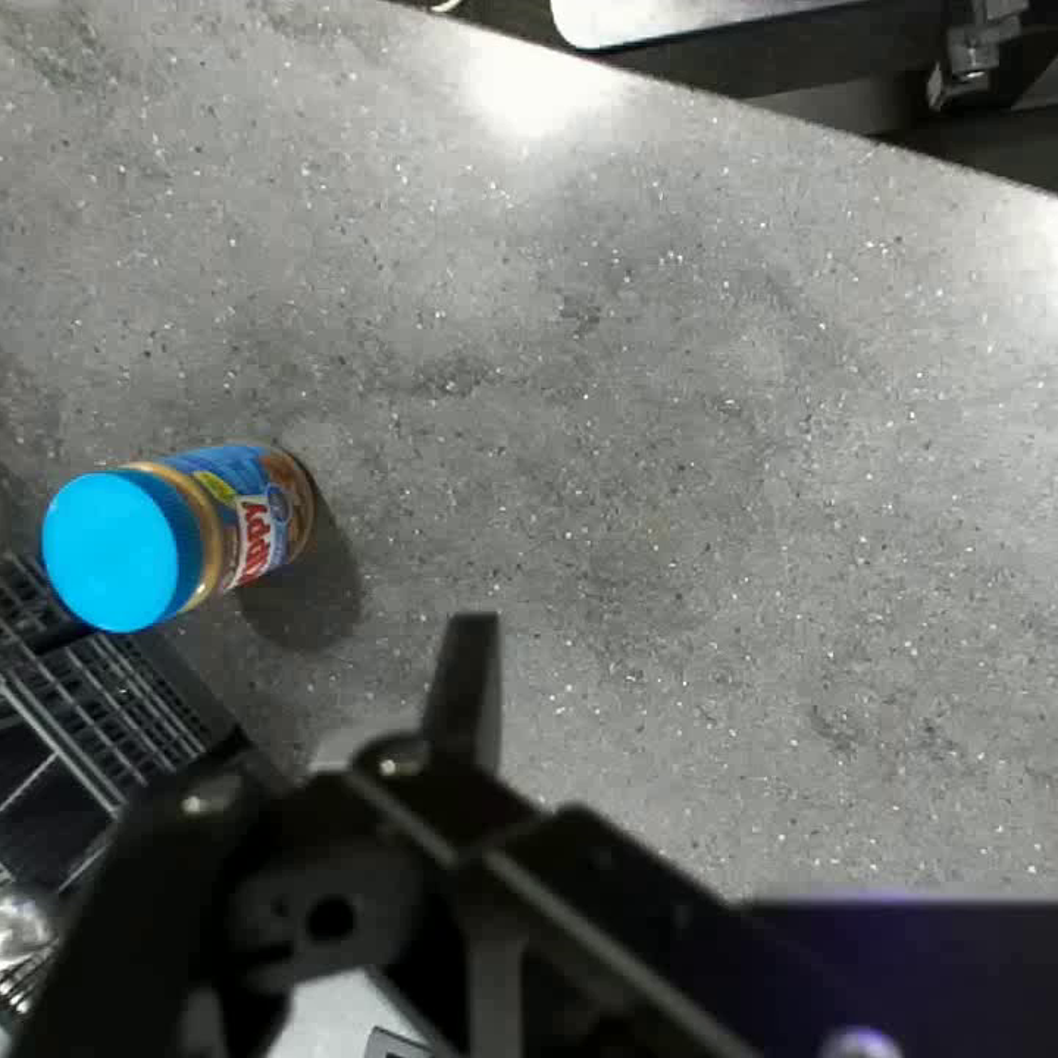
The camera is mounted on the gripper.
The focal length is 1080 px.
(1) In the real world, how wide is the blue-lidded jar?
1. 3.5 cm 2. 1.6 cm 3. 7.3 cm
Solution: 3
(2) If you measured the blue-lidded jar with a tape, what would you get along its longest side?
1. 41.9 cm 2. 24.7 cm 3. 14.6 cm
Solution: 3
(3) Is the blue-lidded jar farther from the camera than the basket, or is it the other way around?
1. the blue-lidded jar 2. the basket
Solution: 2
